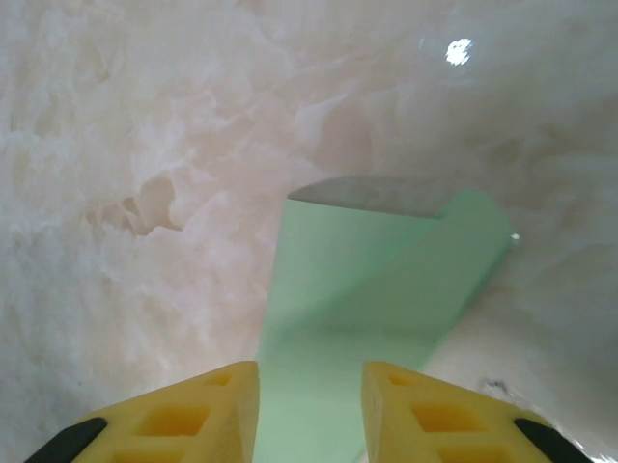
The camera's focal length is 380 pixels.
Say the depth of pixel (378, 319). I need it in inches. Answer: Depth: 5.0 in.
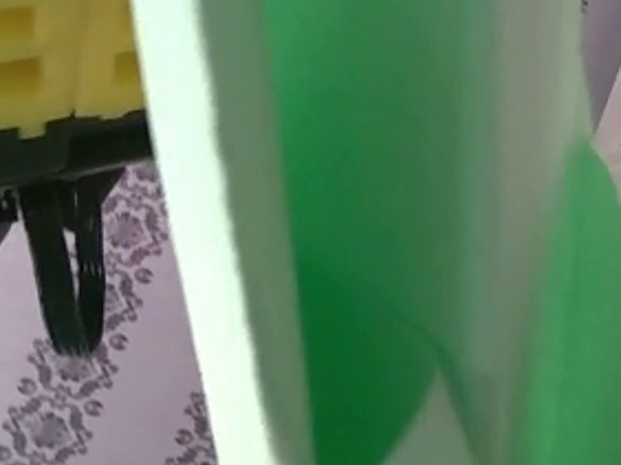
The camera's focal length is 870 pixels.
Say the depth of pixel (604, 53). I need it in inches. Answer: Depth: 28.6 in.
